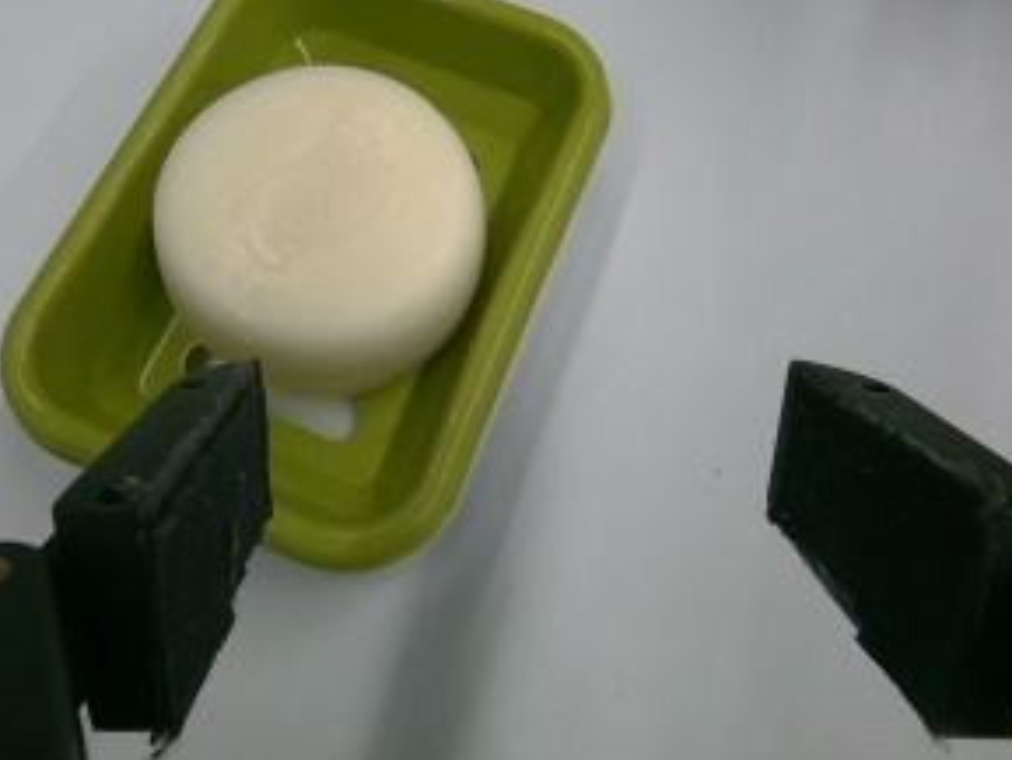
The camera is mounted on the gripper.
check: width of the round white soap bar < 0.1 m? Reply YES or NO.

YES

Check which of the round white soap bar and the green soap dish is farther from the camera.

the green soap dish

